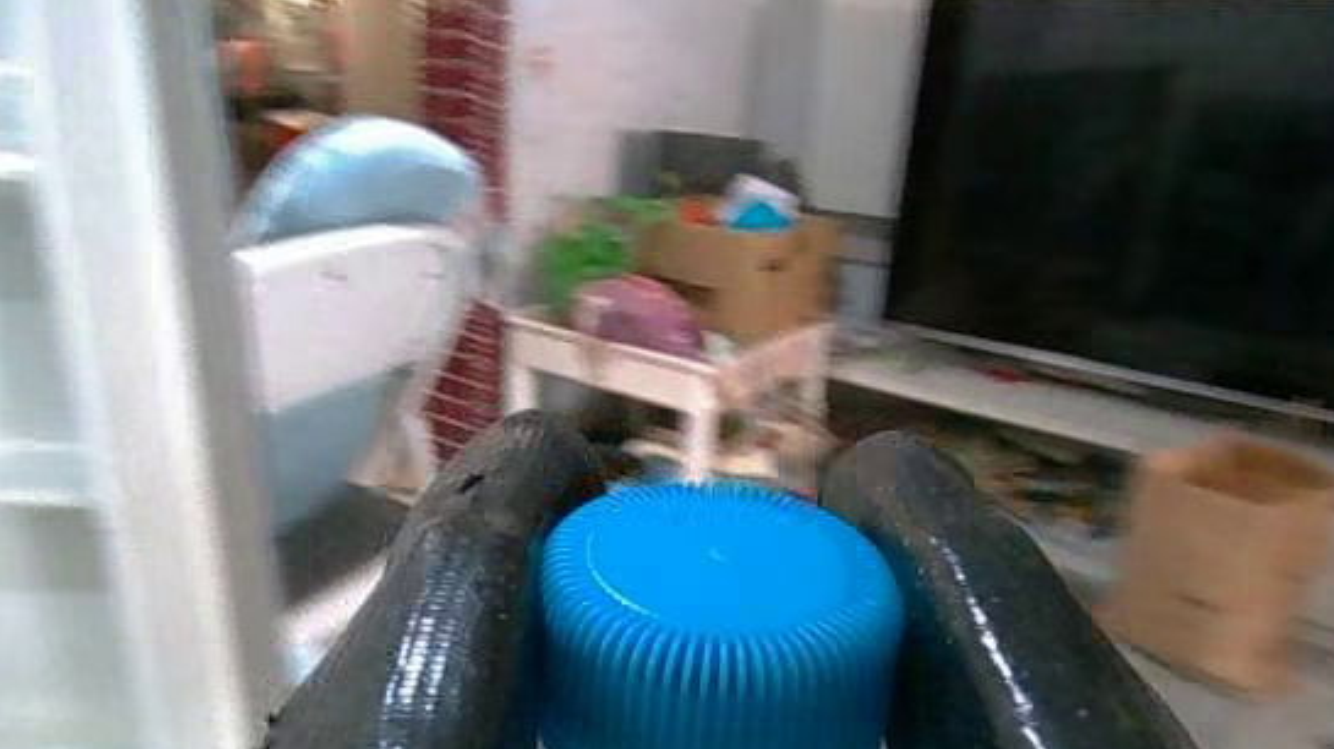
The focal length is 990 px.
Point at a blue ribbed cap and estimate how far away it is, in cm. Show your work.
Pixel: (723, 620)
Endpoints: (547, 662), (892, 662)
Size in pixels = 892 - 547 = 345 px
True size ≈ 2.5 cm
Distance from the camera = focal length · true size / size in pixels = 990 · 2.5 / 345 = 7.2 cm
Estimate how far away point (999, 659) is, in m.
0.063
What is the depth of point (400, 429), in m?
1.148
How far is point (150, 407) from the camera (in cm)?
60.9
